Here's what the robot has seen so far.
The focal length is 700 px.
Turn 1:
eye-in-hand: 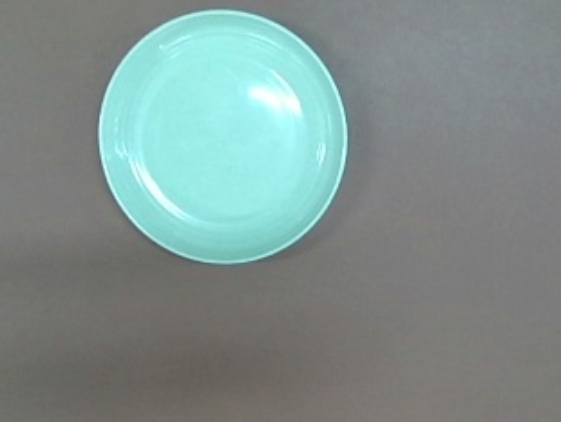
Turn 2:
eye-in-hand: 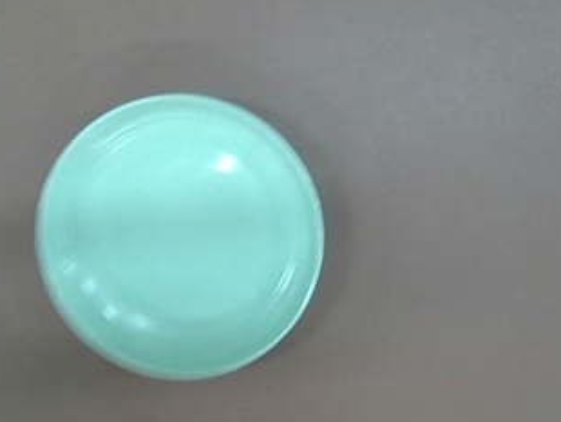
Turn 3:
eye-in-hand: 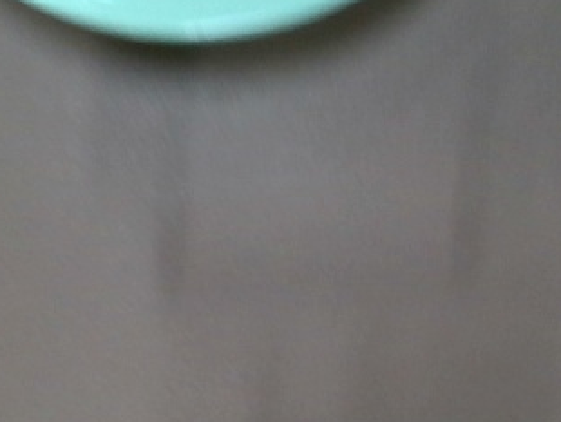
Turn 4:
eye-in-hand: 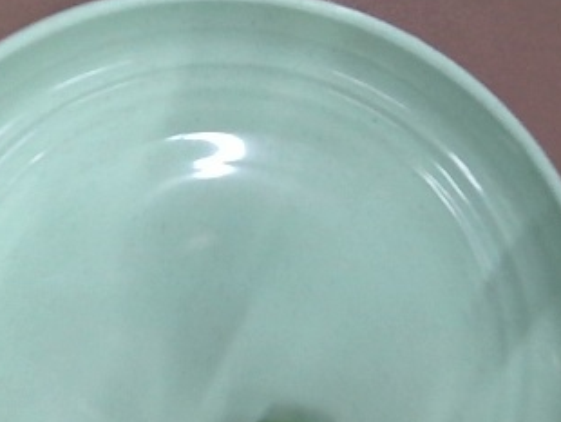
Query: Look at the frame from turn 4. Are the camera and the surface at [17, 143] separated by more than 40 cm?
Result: No
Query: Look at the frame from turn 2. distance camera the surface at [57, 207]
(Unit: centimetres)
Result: It's roughly 49.6 cm from the lens.
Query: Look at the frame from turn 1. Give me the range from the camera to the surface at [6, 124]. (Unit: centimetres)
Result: 60.0 cm, roughly.
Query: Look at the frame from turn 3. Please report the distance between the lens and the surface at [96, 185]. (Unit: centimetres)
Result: The camera is 22.9 cm from the surface at [96, 185].
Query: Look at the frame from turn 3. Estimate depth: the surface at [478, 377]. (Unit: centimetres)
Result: Roughly 22.8 cm.
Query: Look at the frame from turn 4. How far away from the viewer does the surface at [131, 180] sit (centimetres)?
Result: Its depth is about 18.7 cm.
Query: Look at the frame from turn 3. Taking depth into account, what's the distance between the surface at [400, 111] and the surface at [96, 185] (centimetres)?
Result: Approximately 10.0 cm.
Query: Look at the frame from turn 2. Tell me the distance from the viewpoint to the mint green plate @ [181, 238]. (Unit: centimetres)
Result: Looks like 51.4 cm.
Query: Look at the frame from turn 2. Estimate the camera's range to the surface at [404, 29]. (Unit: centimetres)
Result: Depth: 49.5 cm.
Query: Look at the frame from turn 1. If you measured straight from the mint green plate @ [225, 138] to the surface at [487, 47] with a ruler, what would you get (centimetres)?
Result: The distance is about 22.3 cm.
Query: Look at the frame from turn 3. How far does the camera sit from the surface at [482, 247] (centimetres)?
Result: 22.6 cm from the camera.
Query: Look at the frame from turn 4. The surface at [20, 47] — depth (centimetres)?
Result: It's roughly 16.2 cm from the lens.
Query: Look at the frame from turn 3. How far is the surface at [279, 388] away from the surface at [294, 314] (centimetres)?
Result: Approximately 2.6 cm.
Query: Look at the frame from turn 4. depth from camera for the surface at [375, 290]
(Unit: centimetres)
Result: Around 19.1 cm.
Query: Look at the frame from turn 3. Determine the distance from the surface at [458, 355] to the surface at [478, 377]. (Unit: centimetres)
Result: My estimate is 1.0 cm.
